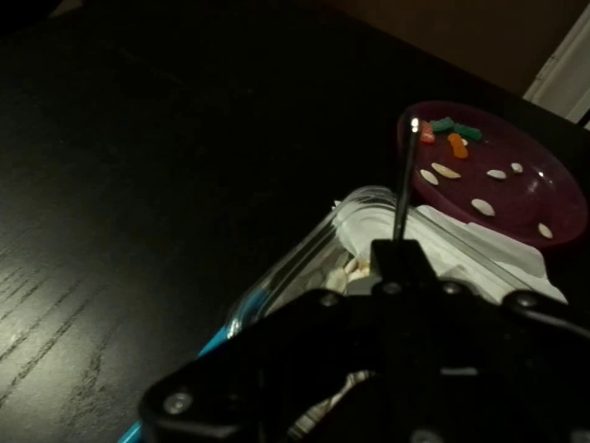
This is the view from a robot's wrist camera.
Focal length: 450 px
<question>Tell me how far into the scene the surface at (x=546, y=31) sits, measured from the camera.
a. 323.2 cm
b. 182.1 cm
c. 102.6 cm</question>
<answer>b</answer>
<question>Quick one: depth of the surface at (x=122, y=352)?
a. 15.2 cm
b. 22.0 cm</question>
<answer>b</answer>
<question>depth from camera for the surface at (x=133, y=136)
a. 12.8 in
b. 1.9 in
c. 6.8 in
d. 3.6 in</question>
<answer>a</answer>
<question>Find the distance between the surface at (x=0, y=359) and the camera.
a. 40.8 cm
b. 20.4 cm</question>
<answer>b</answer>
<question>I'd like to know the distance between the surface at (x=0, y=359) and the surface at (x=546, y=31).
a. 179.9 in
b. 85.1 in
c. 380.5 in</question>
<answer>b</answer>
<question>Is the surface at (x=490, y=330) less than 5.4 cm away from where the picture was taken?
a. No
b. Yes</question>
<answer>a</answer>
